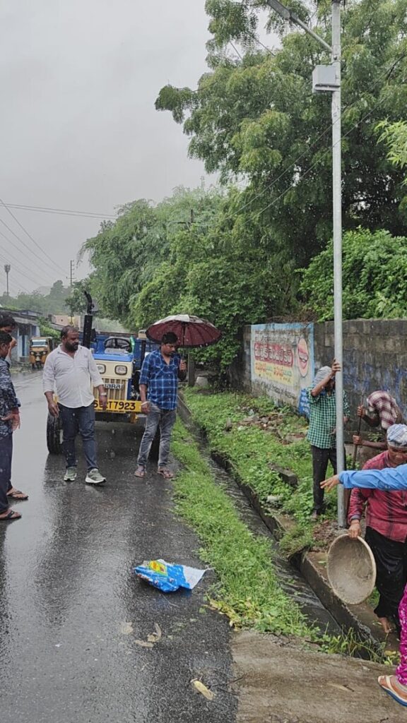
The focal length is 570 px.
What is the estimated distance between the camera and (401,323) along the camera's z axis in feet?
22.6

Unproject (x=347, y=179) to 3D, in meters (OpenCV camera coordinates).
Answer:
(3.15, -3.99, 12.53)

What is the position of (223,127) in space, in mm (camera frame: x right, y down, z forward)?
(510, -5927, 14477)

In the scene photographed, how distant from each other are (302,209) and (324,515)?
8.28 metres

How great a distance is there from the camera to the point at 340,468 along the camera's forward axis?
5.62m

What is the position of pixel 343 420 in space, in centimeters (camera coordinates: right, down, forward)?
(138, 58, 566)

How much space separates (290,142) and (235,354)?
659cm

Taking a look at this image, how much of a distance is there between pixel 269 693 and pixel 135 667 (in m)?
0.78

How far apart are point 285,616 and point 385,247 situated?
20.3 ft

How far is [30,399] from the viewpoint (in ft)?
59.4

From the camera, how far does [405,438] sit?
3742mm

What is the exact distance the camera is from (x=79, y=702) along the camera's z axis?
2957 mm

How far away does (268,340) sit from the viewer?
45.3 ft

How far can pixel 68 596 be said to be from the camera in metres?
4.18

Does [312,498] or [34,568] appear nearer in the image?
[34,568]

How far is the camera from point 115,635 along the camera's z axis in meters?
3.65

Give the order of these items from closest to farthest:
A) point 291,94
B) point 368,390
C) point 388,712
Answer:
1. point 388,712
2. point 368,390
3. point 291,94

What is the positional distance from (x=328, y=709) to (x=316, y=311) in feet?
27.5

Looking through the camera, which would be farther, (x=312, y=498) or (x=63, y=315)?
(x=63, y=315)

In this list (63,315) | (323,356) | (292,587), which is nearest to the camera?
(292,587)

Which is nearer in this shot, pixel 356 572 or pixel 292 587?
pixel 356 572

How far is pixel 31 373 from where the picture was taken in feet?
112

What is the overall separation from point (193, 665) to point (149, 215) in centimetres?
2828
